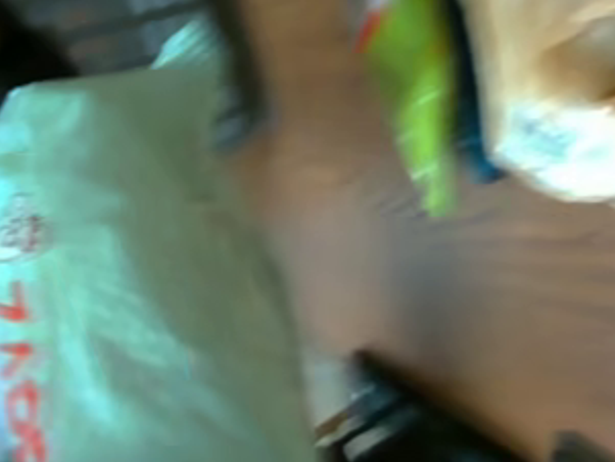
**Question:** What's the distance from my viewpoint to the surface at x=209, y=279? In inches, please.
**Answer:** 3.5 in

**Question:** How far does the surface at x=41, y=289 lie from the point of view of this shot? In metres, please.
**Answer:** 0.087 m

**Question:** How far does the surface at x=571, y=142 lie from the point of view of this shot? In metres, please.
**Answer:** 0.276 m

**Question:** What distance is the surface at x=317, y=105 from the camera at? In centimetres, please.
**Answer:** 57.7 cm

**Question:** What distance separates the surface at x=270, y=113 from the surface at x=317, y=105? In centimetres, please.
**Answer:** 10.5 cm

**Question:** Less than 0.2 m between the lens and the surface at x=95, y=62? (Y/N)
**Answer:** N

